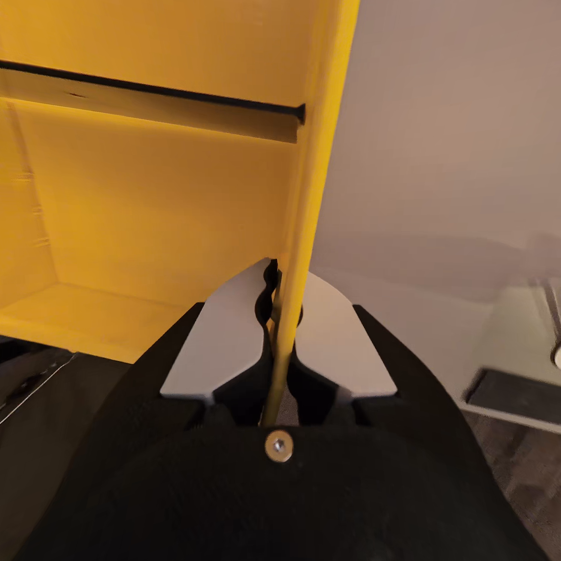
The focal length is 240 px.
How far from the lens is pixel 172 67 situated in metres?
0.132

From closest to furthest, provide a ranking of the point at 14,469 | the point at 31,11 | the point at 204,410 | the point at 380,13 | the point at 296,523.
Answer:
the point at 296,523, the point at 204,410, the point at 31,11, the point at 380,13, the point at 14,469

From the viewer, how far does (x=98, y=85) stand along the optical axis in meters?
0.103

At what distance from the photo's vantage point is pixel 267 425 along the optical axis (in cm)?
10.1

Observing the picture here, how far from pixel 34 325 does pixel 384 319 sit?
1.312 feet

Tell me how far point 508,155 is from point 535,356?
1.140ft

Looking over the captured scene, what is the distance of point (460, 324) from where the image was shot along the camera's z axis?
38.3cm

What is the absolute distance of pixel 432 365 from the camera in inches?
15.94

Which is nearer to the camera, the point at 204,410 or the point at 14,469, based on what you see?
the point at 204,410

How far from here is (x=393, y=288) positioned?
37.4 cm

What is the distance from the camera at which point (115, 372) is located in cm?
48.6

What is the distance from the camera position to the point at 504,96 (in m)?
0.306

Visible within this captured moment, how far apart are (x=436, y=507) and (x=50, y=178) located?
249mm

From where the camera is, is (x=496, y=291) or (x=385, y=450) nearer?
(x=385, y=450)

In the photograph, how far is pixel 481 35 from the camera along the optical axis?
0.292 m

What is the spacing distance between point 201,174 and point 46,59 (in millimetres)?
105

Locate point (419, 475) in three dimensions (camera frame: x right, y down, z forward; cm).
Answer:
(2.6, 3.7, 4.6)

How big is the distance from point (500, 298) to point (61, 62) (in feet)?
1.808

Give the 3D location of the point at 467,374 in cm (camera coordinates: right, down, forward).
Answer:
(32.9, 16.5, 42.5)

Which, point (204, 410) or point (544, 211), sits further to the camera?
point (544, 211)

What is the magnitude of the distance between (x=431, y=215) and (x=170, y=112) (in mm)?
352

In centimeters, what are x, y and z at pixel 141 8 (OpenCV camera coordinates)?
(-7.2, -14.1, 12.4)

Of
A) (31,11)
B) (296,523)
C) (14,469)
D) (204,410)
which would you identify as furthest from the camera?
(14,469)
